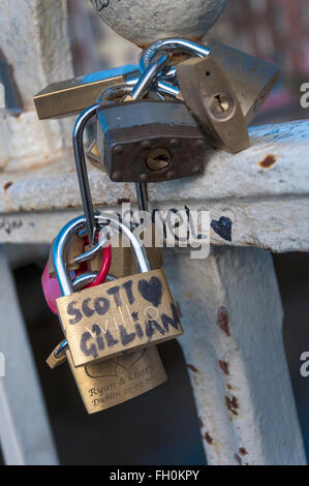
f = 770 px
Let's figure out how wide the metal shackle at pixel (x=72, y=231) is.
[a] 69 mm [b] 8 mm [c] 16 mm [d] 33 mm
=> d
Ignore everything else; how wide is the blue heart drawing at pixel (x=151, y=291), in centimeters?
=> 0.8 cm
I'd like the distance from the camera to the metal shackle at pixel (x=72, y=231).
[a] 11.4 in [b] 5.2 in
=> a
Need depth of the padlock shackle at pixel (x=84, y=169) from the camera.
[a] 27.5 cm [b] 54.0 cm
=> a
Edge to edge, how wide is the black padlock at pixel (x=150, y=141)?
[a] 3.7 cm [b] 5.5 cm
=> a
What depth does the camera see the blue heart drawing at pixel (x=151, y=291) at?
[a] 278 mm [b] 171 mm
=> a
